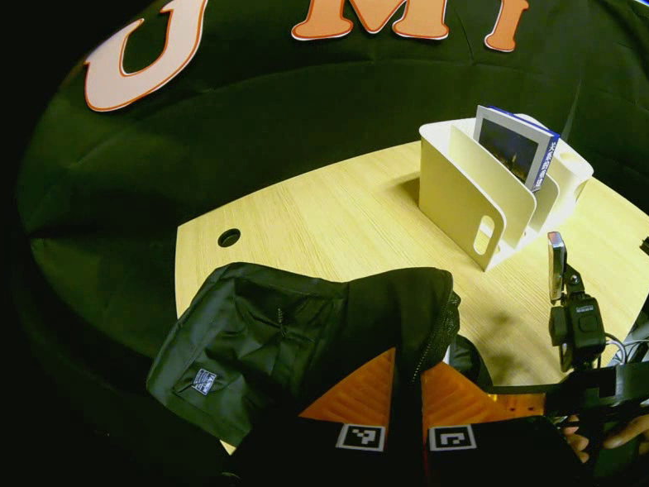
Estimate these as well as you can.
depth of the surface at x=384, y=205 ... 21.8 inches
depth to the surface at x=296, y=382 ... 10.9 inches
farther from lens, the surface at x=427, y=242 or the surface at x=508, y=186 ... the surface at x=427, y=242
the surface at x=362, y=75 depth (from camera) ... 18.9 inches
range to the surface at x=589, y=362 ... 4.6 inches
measured depth of the surface at x=384, y=78 ... 19.7 inches
